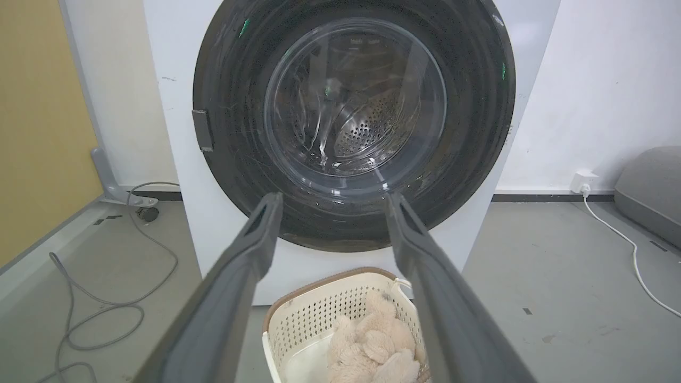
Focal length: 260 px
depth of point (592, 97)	103 centimeters
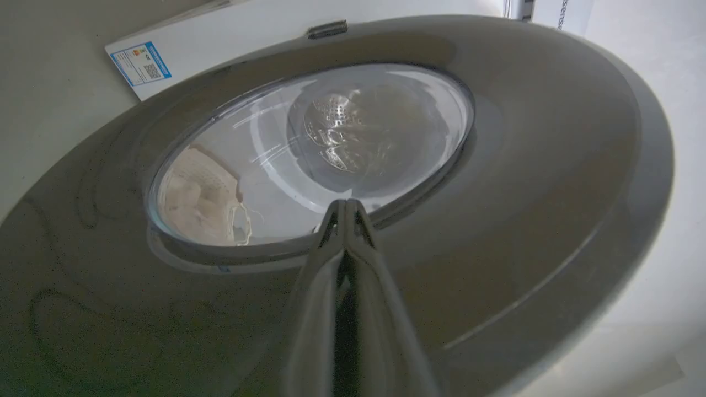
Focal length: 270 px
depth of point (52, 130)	43 centimeters
